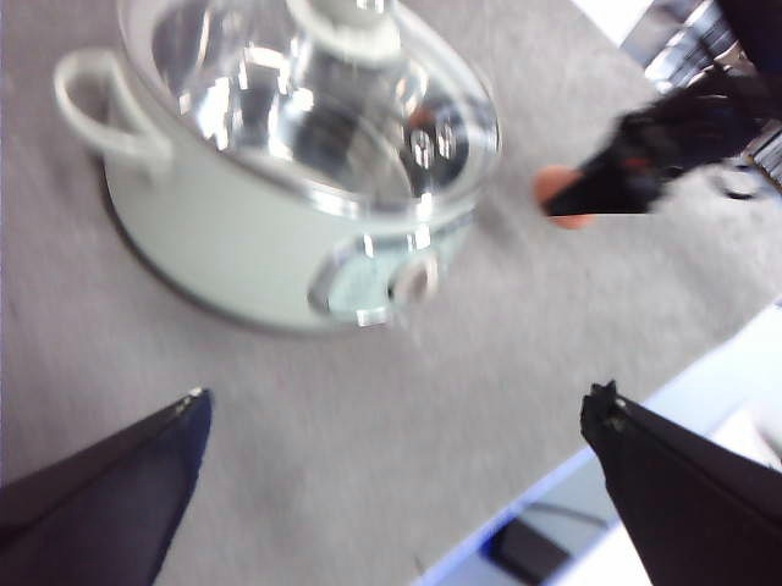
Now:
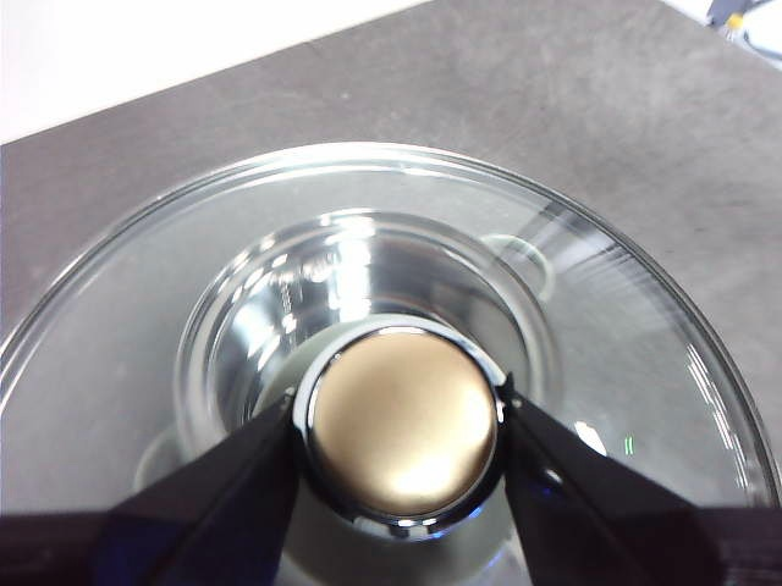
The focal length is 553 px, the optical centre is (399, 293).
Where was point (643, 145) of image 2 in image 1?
[555, 100]
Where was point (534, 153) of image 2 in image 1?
hidden
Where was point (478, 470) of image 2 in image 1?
moved
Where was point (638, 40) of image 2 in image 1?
[562, 29]
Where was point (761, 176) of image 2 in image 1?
hidden
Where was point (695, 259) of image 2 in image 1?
hidden
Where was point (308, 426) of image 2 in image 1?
moved
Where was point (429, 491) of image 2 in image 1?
out of view
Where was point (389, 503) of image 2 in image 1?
out of view
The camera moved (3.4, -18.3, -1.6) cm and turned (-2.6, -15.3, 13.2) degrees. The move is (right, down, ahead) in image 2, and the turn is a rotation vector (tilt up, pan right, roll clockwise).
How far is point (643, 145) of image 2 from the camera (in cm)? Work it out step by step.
Same point in image 1: (555, 100)
Lens distortion: small
Corrected for the turn = (555, 100) rotated by (2.6, 15.3, -13.2) degrees = (674, -5)
Shift in y = -5 - 145 = -150 px
Pixels from centre = -5 - 293 = -298 px
Depth = (focal length * move down - pixels from centre * move ahead) / shift = (553 * (-18.3) - (-298) * (-1.6)) / (-150) = (-10119.9 - 476.8) / (-150) = -10596.7 / (-150) = 70.6 cm
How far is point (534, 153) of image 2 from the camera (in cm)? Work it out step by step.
Same point in image 1: hidden, so can't triangulate
Estimated depth: about 68.8 cm
